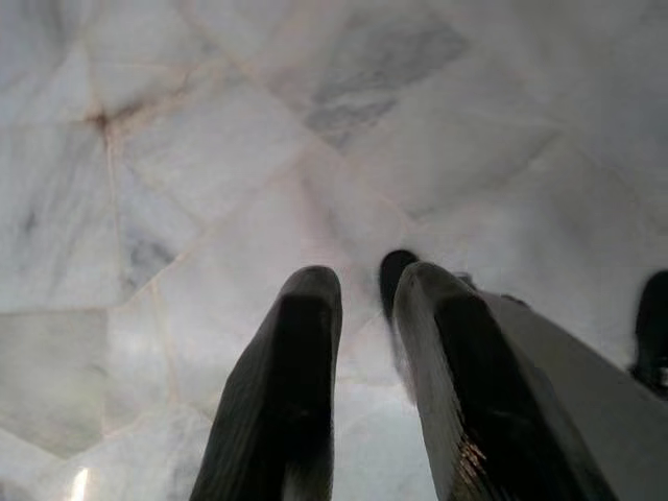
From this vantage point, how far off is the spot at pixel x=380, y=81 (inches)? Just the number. 25.1
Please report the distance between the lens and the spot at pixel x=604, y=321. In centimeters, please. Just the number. 60.4
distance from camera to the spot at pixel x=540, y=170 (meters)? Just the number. 0.619
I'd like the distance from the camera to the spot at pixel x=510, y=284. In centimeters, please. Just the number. 62.0
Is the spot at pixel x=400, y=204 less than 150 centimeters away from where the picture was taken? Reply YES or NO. YES
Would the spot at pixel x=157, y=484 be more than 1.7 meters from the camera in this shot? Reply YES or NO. NO
